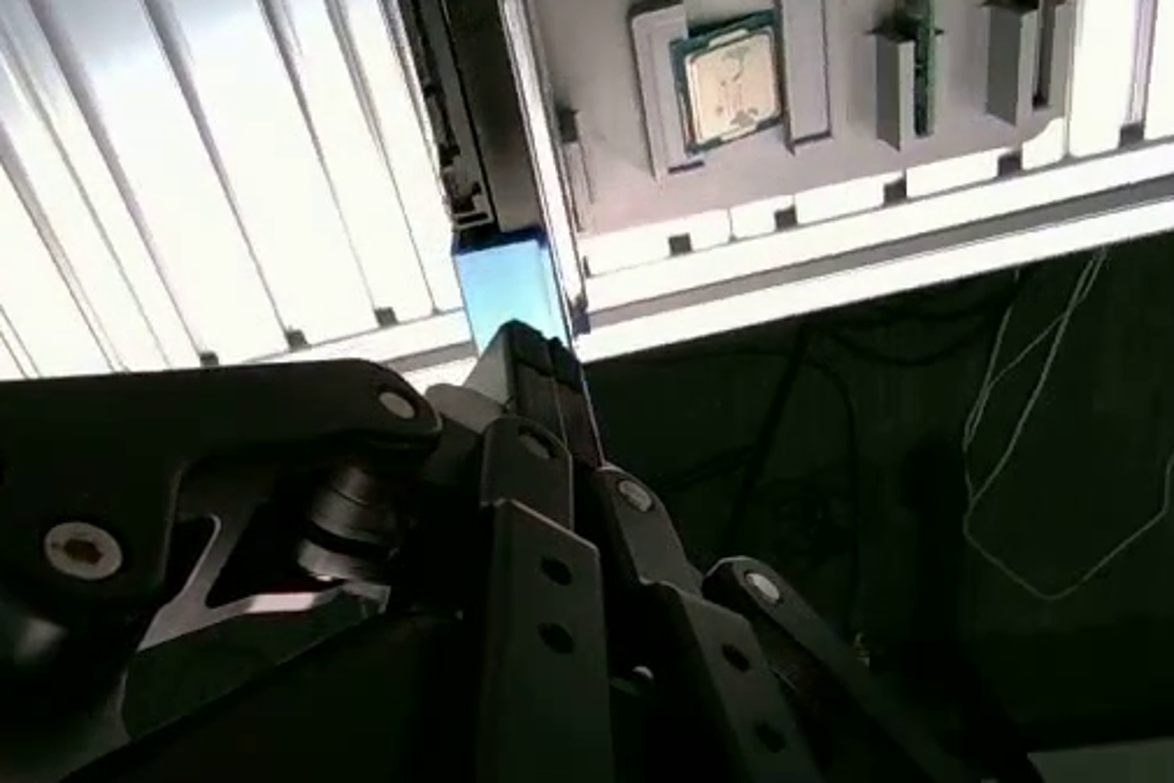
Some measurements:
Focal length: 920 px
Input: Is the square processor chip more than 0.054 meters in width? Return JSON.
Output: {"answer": false}
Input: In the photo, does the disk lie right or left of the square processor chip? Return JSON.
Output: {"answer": "left"}
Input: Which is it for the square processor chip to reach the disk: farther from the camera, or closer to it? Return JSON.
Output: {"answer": "closer"}
